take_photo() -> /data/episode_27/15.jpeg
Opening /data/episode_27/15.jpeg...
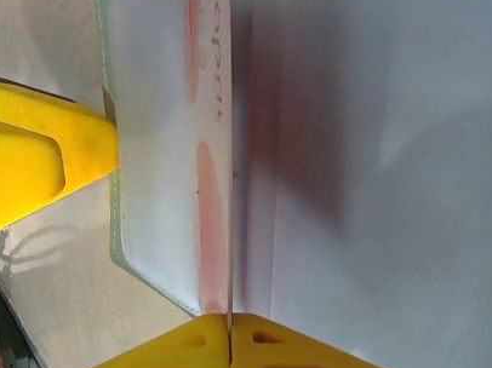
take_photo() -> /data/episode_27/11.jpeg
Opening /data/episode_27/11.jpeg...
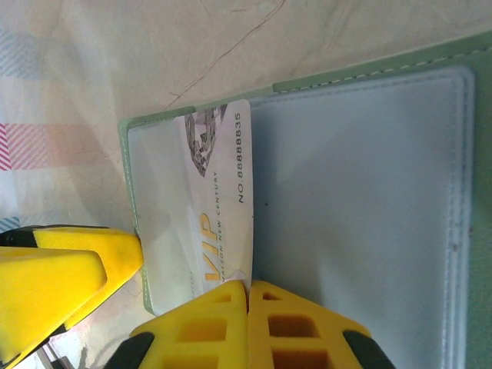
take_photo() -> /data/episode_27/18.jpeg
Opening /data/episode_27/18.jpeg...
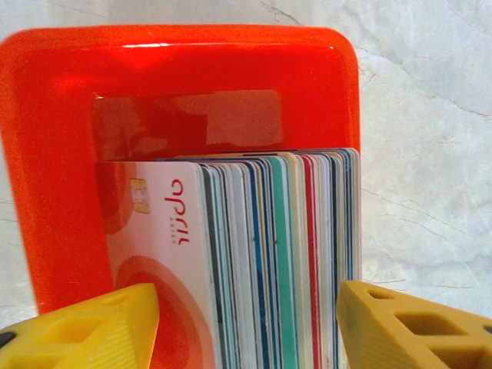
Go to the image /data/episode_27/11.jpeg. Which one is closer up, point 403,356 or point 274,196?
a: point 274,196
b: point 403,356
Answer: b: point 403,356
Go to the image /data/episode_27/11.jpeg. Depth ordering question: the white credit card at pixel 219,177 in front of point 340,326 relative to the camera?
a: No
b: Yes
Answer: a: No
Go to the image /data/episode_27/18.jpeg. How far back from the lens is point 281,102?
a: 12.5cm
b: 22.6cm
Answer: a: 12.5cm
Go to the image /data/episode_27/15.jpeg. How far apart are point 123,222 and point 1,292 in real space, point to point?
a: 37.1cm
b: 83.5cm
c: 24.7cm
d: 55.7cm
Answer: c: 24.7cm
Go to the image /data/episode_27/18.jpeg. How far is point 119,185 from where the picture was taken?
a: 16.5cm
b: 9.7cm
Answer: b: 9.7cm
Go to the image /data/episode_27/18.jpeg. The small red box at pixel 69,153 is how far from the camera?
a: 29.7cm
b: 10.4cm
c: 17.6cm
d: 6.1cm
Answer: b: 10.4cm
